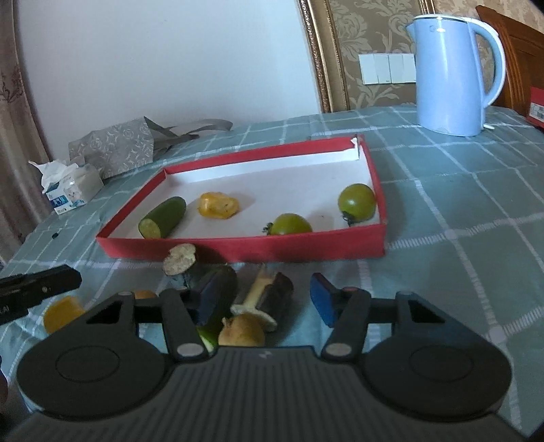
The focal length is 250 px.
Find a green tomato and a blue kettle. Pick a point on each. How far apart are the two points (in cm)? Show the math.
Green tomato: pixel (288, 223), depth ≈ 20.3 cm
Blue kettle: pixel (452, 99), depth ≈ 32.6 cm
Difference in the image plane ≈ 38.4 cm
Depth difference = 32.6 - 20.3 = 12.3 cm
Distance = √(difference in the image plane² + depth difference²) = √(38.4² + 12.3²) = 40.3 cm
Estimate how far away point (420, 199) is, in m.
0.236
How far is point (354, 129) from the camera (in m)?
0.451
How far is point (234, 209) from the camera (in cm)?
28.4
